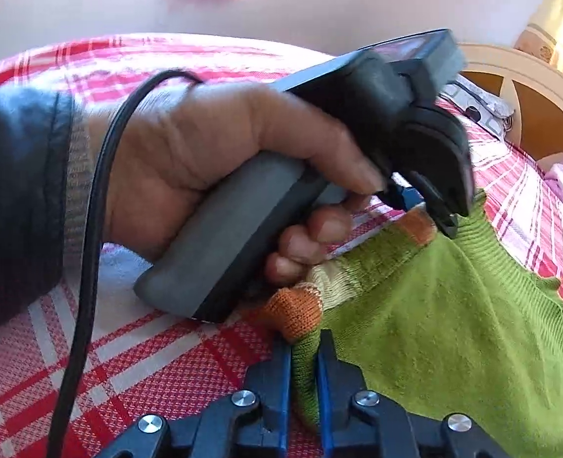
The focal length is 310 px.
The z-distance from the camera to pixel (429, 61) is 0.119 metres.
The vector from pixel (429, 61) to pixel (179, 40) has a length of 0.538 metres.
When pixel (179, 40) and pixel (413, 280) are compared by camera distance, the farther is pixel (179, 40).
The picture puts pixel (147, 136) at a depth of 0.104 metres.
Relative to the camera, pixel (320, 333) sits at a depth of 0.112 metres.
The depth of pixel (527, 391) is 0.113 metres.
